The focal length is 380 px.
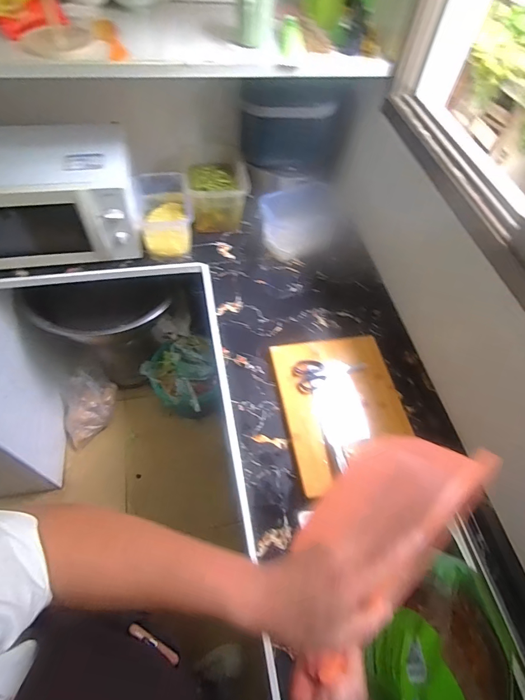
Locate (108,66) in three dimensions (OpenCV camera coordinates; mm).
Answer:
(-318, -585, 775)

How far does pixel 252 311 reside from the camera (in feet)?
3.421

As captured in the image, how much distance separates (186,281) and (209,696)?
1290 millimetres

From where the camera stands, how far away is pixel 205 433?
5.053 ft

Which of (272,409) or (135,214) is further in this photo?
(135,214)

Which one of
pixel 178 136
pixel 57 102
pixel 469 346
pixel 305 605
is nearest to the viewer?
pixel 305 605

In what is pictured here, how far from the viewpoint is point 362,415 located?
2.753 ft

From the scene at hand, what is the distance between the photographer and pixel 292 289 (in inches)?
43.03

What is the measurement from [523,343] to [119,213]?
0.933 meters

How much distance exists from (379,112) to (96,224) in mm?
771

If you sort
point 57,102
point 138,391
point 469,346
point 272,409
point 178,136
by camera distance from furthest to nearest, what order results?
point 138,391 > point 178,136 > point 57,102 > point 272,409 > point 469,346

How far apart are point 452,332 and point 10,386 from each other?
123.4cm

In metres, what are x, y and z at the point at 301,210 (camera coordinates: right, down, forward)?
(0.115, -0.412, 1.112)

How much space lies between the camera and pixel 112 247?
1032mm

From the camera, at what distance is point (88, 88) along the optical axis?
1.007 meters

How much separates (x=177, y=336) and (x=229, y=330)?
579 mm

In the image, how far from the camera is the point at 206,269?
3.681 ft

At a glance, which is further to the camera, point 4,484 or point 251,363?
point 4,484

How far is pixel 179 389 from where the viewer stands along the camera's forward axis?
136.6 cm

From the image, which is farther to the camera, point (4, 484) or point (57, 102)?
point (4, 484)

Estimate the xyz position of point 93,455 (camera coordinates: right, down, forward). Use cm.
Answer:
(-67.8, 42.4, 150.9)

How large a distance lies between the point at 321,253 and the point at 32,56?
2.614 ft

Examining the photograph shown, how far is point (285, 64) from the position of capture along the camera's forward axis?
809 mm
